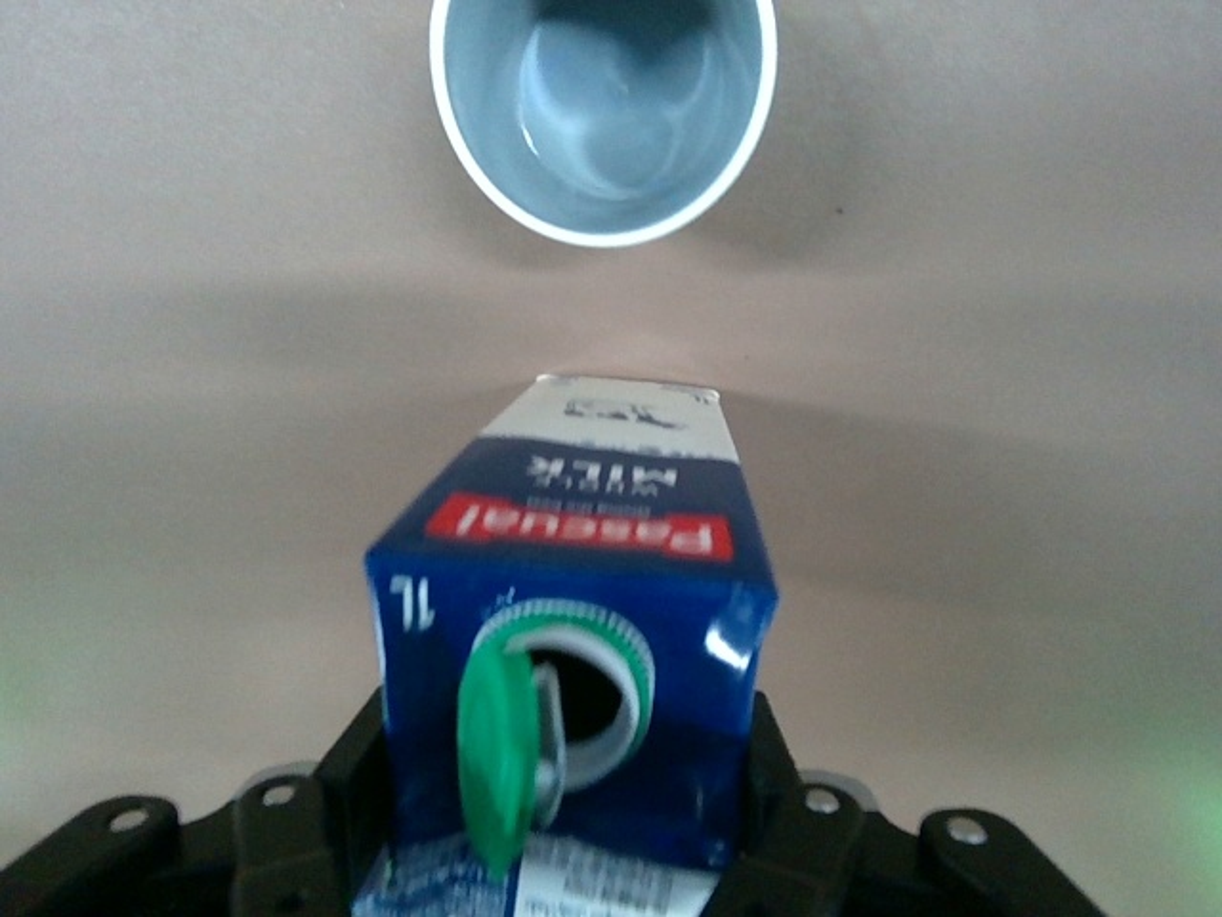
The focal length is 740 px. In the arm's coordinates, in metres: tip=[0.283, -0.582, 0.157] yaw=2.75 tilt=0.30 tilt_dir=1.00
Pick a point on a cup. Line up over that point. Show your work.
Cup: at (604, 119)
Going straight down, the gripper lands at: (570, 746)
Offset right in the picture ≈ -0.001 m
Offset up in the picture ≈ 0.135 m
Picture right, in the arm's axes = (cos(yaw), sin(yaw)) = (cos(2.75), sin(2.75)) = (-0.924, 0.382)
Picture up, in the arm's axes = (-sin(yaw), cos(yaw)) = (-0.382, -0.924)
Move = offset right × picture right + offset up × picture up = -0.001 × (-0.924, 0.382) + 0.135 × (-0.382, -0.924) = (-0.051, -0.125) m
Goal = tip + move = (0.283, -0.582) + (-0.051, -0.125) = (0.232, -0.707) m
Length of the move = √((-0.051)² + (-0.125)²) = 0.135 m
Lined up before moving (within 0.02 m)? 0.135 ≥ 0.02, so no
